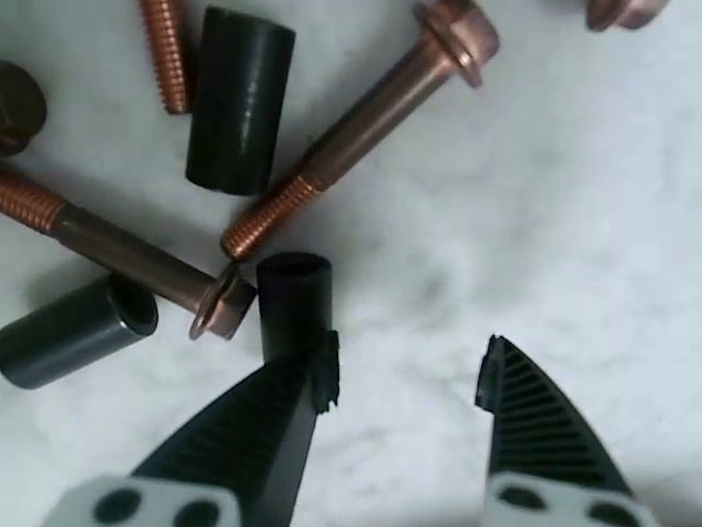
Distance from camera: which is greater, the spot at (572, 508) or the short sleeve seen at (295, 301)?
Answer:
The short sleeve seen at (295, 301).
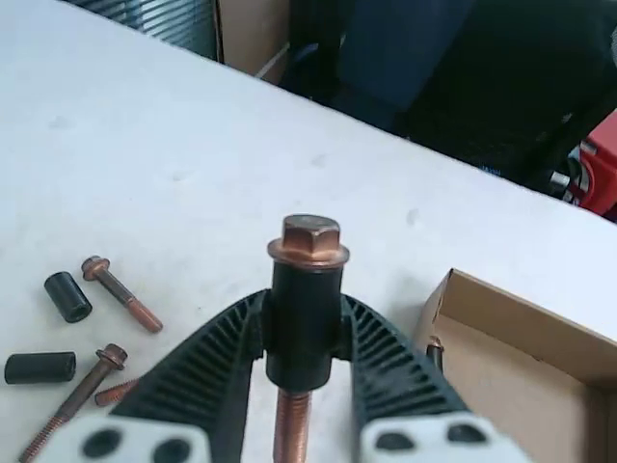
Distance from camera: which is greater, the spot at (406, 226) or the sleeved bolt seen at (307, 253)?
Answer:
The spot at (406, 226).
